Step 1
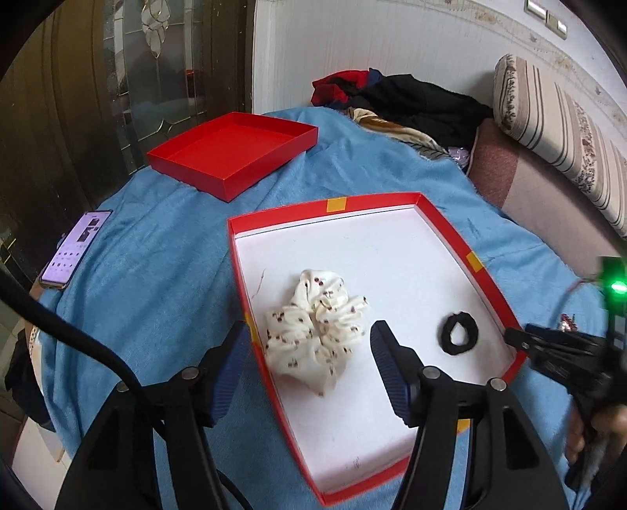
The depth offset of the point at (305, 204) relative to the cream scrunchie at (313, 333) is 4 inches.
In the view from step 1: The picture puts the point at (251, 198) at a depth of 12 inches.
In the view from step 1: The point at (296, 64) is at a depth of 27 inches.
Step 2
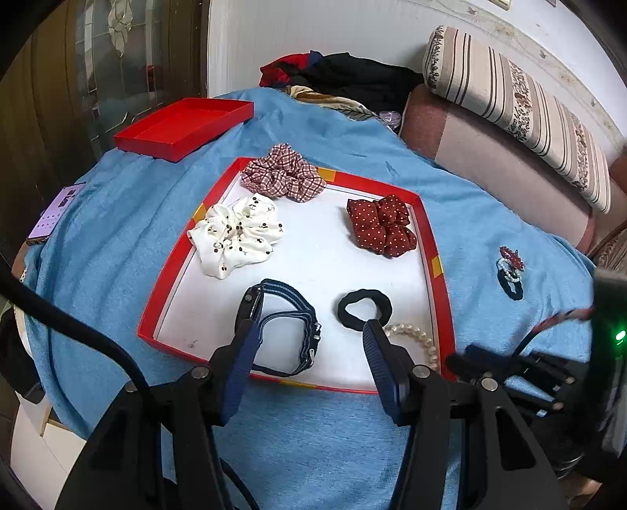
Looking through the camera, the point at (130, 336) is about 6 inches away.
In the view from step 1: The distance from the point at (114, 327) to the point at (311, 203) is 10 inches.
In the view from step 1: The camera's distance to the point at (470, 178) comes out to 19 inches.
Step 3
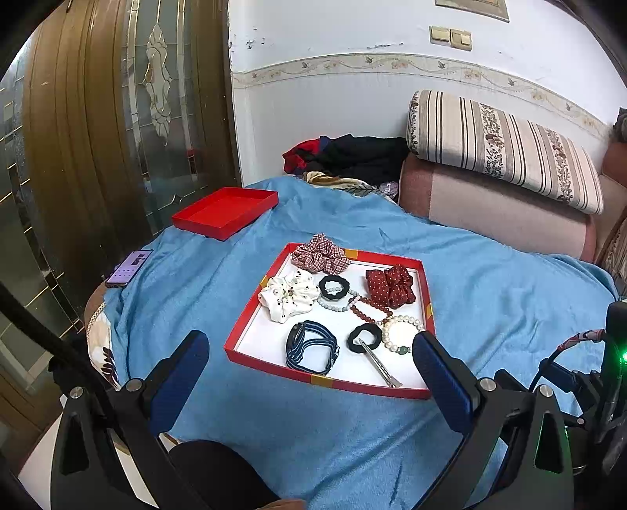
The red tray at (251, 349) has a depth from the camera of 12 inches.
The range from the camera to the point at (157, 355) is 11 inches.
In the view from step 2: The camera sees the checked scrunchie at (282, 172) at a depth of 11 inches.
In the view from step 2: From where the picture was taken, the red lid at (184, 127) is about 16 inches away.
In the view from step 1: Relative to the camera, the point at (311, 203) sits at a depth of 10 inches.
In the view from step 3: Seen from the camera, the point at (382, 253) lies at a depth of 19 inches.
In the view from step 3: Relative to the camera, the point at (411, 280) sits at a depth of 15 inches.
